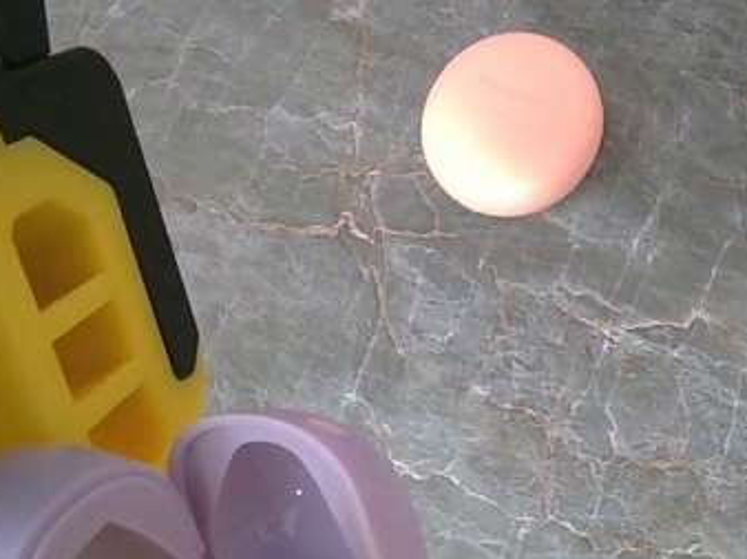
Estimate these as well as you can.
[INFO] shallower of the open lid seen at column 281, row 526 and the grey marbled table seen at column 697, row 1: open lid
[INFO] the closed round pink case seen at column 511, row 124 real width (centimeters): 5
